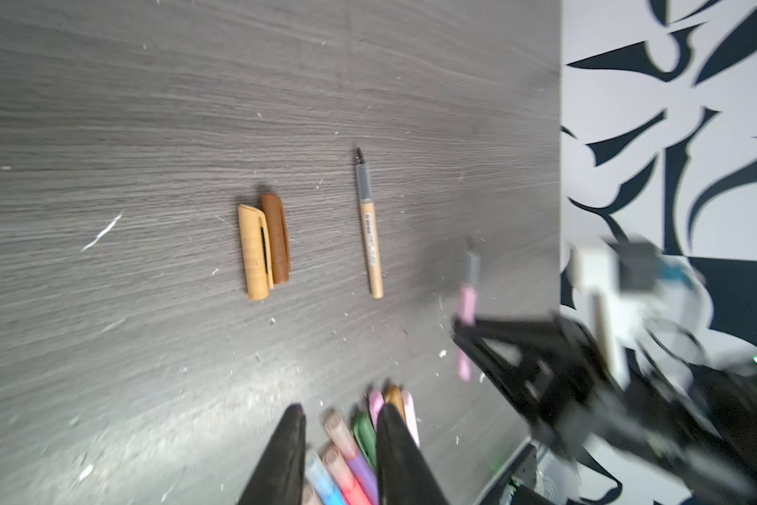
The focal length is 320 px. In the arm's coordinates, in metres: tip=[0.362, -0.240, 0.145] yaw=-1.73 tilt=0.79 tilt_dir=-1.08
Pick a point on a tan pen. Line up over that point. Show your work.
Tan pen: pixel (367, 207)
Going straight down, the gripper lands at: (196, 326)
Error right in the picture ≈ 0.134 m
Error up in the picture ≈ 0.073 m
Picture right, in the arm's axes = (cos(yaw), sin(yaw)) = (cos(-1.73), sin(-1.73)) = (-0.159, -0.987)
Picture up, in the arm's axes = (-sin(yaw), cos(yaw)) = (0.987, -0.159)
Move = error right · picture right + error up · picture up = 0.134 · (-0.159, -0.987) + 0.073 · (0.987, -0.159) = (0.051, -0.144) m
Goal = tip + move = (0.362, -0.240) + (0.051, -0.144) = (0.413, -0.384) m
Distance to move = √(0.051² + (-0.144)²) = 0.153 m
Lined up before the move (within 0.02 m)? 0.153 ≥ 0.02, so no
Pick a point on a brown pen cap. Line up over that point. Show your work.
Brown pen cap: pixel (270, 201)
Going straight down, the gripper lands at: (196, 326)
Error right in the picture ≈ 0.044 m
Error up in the picture ≈ 0.074 m
Picture right, in the arm's axes = (cos(yaw), sin(yaw)) = (cos(-1.73), sin(-1.73)) = (-0.159, -0.987)
Picture up, in the arm's axes = (-sin(yaw), cos(yaw)) = (0.987, -0.159)
Move = error right · picture right + error up · picture up = 0.044 · (-0.159, -0.987) + 0.074 · (0.987, -0.159) = (0.066, -0.055) m
Goal = tip + move = (0.362, -0.240) + (0.066, -0.055) = (0.428, -0.295) m
Distance to move = √(0.066² + (-0.055)²) = 0.086 m
Lined up before the move (within 0.02 m)? 0.086 ≥ 0.02, so no
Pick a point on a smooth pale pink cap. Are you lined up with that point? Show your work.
Smooth pale pink cap: pixel (338, 431)
Going straight down, the gripper lands at: (196, 326)
Error right in the picture ≈ 0.106 m
Error up in the picture ≈ -0.096 m
Picture right, in the arm's axes = (cos(yaw), sin(yaw)) = (cos(-1.73), sin(-1.73)) = (-0.159, -0.987)
Picture up, in the arm's axes = (-sin(yaw), cos(yaw)) = (0.987, -0.159)
Move = error right · picture right + error up · picture up = 0.106 · (-0.159, -0.987) + (-0.096) · (0.987, -0.159) = (-0.112, -0.089) m
Goal = tip + move = (0.362, -0.240) + (-0.112, -0.089) = (0.250, -0.329) m
Distance to move = √((-0.112)² + (-0.089)²) = 0.143 m
Lined up (within 0.02 m)? 0.143 ≥ 0.02, so no
